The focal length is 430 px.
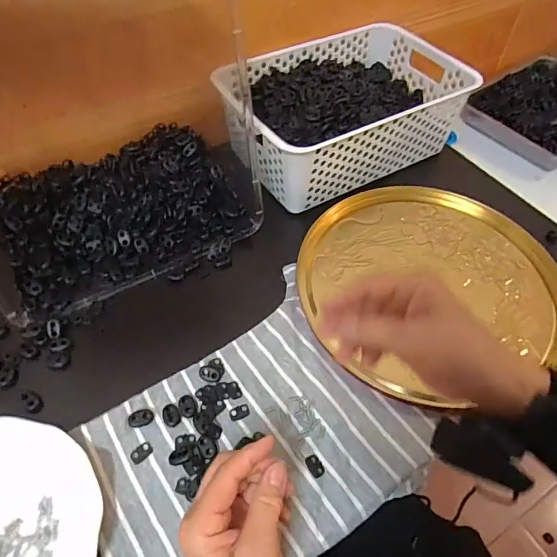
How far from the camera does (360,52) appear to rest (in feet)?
2.200

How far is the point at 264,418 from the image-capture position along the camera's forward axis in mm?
400

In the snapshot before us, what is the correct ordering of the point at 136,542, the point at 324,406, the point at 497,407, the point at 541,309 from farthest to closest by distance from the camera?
the point at 541,309
the point at 324,406
the point at 136,542
the point at 497,407

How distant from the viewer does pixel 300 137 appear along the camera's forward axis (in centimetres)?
52.9

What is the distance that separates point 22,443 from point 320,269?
336 millimetres

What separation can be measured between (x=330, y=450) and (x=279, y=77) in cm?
48.5

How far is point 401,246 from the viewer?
1.721 ft

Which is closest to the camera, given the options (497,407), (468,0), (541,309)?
(497,407)

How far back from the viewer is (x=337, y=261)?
0.512 meters

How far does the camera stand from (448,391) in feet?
0.976

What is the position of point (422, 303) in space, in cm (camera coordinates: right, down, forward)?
(9.8, 1.7, 29.5)

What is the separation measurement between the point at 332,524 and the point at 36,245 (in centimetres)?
41.4

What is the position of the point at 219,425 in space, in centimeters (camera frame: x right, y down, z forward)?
(-5.4, 13.4, 39.5)

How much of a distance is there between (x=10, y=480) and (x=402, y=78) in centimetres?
70.4

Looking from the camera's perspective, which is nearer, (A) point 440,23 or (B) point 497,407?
(B) point 497,407

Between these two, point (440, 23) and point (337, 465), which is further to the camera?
point (440, 23)

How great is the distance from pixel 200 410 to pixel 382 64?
58.5 cm

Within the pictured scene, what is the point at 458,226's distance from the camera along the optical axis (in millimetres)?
548

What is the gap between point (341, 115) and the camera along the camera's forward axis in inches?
21.38

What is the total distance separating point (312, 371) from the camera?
1.401 ft

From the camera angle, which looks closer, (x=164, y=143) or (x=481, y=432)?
(x=481, y=432)

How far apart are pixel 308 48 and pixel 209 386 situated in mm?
493

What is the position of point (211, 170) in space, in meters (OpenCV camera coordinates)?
(-0.085, -0.137, 0.551)
